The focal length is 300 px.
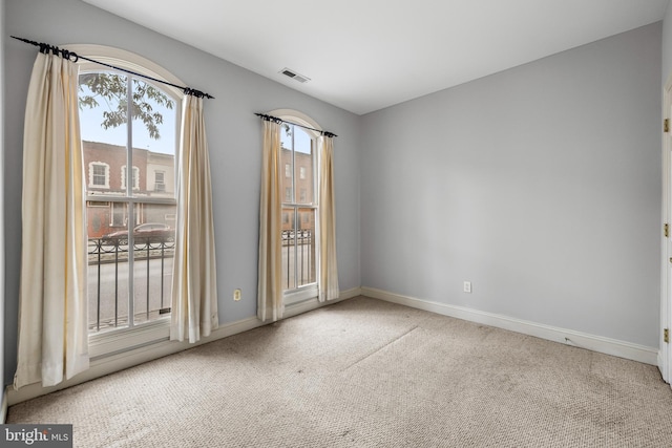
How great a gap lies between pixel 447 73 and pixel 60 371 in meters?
4.13

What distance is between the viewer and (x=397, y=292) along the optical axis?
13.4 feet

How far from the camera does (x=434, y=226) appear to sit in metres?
3.71

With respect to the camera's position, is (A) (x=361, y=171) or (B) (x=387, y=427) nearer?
(B) (x=387, y=427)

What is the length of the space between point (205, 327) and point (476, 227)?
9.69ft

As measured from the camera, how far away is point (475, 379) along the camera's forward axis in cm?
217

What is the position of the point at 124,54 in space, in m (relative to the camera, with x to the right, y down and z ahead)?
(-1.62, -1.31, 2.30)

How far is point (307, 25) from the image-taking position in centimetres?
242

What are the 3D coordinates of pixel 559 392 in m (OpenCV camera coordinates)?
(1.49, 1.13, 2.00)

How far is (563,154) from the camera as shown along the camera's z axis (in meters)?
2.77

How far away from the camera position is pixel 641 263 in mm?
2422

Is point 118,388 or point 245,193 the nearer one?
point 118,388

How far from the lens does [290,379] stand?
2182 millimetres

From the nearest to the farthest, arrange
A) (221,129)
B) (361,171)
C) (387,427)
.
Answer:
(387,427), (221,129), (361,171)

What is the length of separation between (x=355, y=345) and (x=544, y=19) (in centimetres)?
311

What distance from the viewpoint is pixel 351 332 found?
10.2ft

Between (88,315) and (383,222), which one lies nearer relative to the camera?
(88,315)

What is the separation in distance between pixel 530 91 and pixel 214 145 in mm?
3125

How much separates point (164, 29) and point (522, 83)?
333 cm

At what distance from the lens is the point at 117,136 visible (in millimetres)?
2354

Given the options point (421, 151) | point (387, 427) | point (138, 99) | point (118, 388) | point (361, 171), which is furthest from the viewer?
point (361, 171)

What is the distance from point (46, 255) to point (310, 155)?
2747 millimetres

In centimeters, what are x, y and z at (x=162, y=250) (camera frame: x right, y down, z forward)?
(-152, 23, 262)
